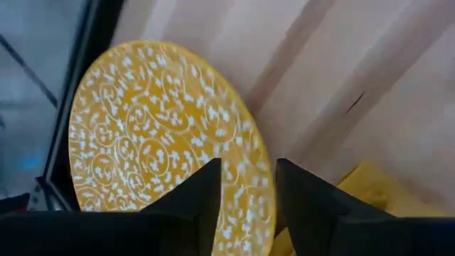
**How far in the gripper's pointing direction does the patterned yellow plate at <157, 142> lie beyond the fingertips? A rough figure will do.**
Around 8 centimetres.

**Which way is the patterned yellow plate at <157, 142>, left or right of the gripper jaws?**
Left.

